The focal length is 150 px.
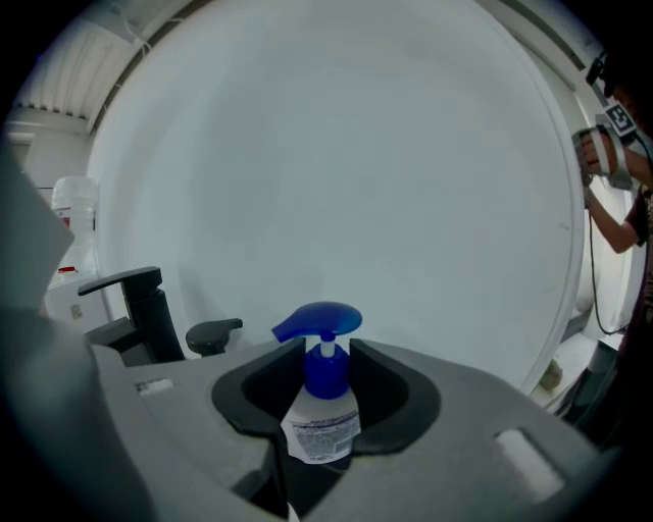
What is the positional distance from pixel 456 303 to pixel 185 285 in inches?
12.13

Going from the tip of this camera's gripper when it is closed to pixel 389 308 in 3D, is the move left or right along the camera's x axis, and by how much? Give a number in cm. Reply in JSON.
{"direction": "right", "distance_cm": 5.9}

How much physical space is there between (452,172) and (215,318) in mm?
286

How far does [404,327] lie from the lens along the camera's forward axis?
12.2cm

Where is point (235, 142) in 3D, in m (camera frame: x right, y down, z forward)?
(-0.093, -0.121, 0.119)

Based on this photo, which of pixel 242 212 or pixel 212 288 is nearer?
pixel 242 212

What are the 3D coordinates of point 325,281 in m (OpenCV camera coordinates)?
(-0.001, 0.017, 0.127)

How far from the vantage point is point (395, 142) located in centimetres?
9.8

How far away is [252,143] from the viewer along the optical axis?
0.117 m

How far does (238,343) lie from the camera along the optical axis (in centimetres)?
16.0

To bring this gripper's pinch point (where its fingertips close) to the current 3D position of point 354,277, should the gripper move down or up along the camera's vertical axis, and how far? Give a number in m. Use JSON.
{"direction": "up", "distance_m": 0.040}

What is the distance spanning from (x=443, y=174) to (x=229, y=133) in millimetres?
208

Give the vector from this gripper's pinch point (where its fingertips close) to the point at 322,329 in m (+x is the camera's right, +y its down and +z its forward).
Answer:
(0.005, -0.014, -0.024)

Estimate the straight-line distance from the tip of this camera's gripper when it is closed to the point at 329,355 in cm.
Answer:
2.1

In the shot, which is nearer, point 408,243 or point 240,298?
point 408,243

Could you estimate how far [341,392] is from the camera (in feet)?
0.291

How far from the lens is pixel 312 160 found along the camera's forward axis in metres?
0.112

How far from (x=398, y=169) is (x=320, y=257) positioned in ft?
0.304

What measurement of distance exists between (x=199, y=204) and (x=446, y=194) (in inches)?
9.48

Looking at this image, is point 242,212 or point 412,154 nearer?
point 412,154

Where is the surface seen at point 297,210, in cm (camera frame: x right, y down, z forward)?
(-2.4, -4.2, 12.1)

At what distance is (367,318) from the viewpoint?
0.413 ft

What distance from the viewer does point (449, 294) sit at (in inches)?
4.33

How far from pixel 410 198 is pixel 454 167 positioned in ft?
0.162

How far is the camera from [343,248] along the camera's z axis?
12.0 cm
